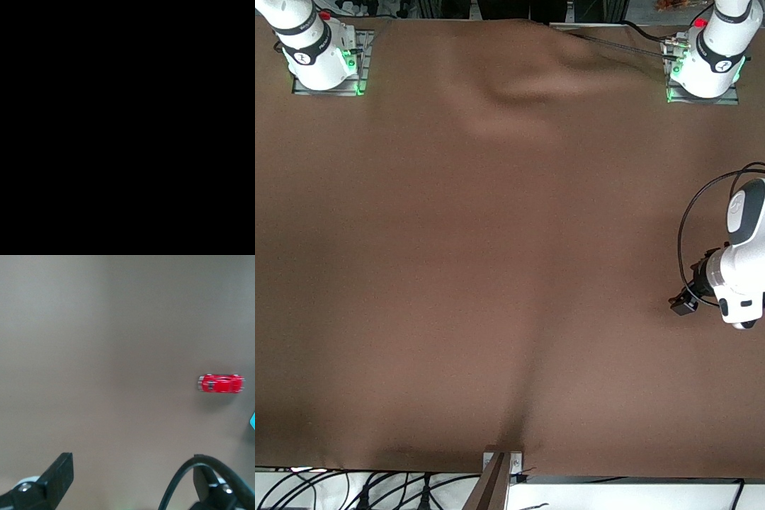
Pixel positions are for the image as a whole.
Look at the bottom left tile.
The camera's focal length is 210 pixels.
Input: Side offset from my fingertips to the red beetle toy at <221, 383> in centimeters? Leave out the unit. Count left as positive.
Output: -18.8
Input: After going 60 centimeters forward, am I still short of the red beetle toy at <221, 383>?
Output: no
